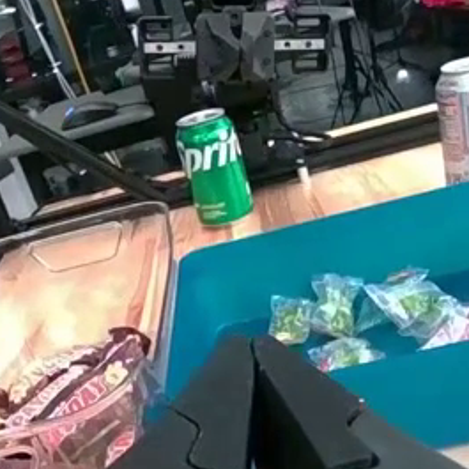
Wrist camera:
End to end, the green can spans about 125 millimetres.
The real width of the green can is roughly 61 millimetres.
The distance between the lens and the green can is 611 millimetres.
